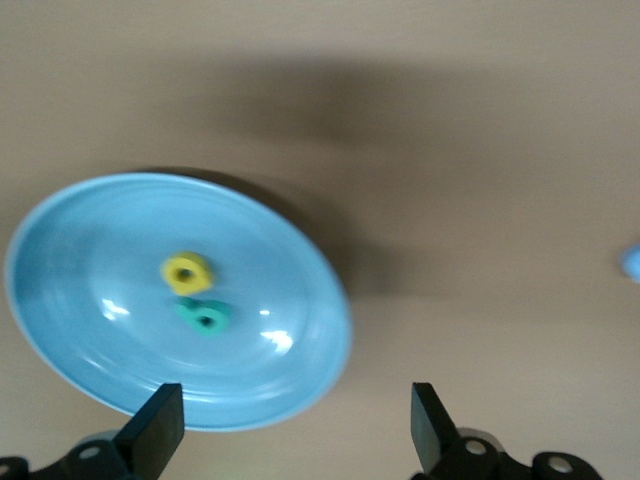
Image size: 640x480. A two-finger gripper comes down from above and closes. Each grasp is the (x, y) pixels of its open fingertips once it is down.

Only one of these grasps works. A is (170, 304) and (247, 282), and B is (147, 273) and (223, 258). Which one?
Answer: B

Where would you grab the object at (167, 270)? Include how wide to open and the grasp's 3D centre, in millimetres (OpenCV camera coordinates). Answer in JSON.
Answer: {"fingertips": [[150, 252], [227, 290]], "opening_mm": 50, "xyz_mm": [-80, 17, 232]}

